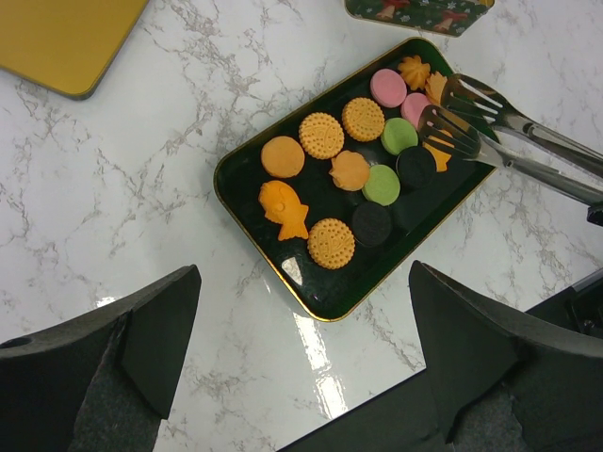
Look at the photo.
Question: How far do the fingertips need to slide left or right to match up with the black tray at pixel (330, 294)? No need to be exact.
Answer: 25 millimeters to the right.

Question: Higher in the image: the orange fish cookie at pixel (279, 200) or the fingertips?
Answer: The orange fish cookie at pixel (279, 200).

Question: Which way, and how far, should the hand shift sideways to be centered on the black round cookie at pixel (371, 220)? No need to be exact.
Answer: 67 millimeters to the right.

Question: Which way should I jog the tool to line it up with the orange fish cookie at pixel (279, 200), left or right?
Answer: Left.

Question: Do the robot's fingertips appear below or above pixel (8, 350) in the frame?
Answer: Above.

